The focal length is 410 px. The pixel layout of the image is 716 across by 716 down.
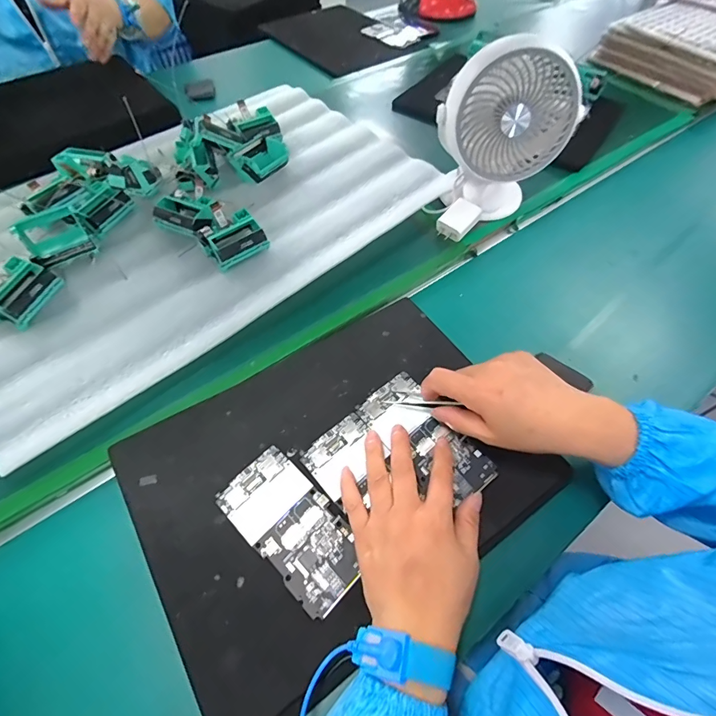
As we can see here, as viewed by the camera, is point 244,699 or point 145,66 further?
point 145,66

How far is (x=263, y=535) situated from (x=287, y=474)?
5.2cm

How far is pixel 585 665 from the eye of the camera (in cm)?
19.5

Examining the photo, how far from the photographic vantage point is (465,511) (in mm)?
334

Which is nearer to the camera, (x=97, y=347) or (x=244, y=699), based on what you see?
(x=244, y=699)

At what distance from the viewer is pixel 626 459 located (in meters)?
0.302

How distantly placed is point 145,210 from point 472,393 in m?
0.488

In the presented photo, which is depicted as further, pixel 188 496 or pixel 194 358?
pixel 194 358

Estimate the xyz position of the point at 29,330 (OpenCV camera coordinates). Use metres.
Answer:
(-0.360, -0.030, 0.446)

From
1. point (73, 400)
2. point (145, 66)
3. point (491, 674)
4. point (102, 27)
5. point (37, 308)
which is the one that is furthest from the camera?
point (145, 66)

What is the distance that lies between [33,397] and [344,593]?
35.4cm

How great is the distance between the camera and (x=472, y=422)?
34.7 cm

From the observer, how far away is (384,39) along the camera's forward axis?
0.920m

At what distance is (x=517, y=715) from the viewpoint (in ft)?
0.640

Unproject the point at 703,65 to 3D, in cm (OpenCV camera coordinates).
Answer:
(64.5, -54.6, 76.0)

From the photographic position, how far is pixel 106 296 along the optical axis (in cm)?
47.5

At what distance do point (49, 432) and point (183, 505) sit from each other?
0.160 metres

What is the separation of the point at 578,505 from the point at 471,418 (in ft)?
0.443

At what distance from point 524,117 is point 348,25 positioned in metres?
0.773

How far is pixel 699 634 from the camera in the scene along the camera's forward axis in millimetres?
206

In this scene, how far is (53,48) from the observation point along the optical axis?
768 mm

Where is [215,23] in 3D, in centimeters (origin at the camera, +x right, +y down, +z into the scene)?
(-41.4, -97.3, 118.5)

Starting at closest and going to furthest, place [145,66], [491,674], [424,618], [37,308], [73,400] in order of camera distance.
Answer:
1. [491,674]
2. [424,618]
3. [73,400]
4. [37,308]
5. [145,66]
